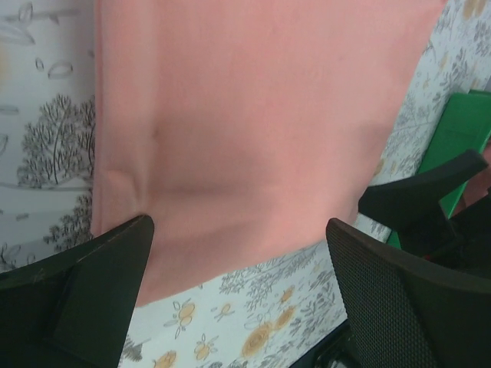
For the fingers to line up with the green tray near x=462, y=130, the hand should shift 29.5 cm right.
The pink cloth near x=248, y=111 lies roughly 6.0 cm from the fingertips.
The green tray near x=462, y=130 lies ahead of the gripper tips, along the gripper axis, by 22.8 cm.
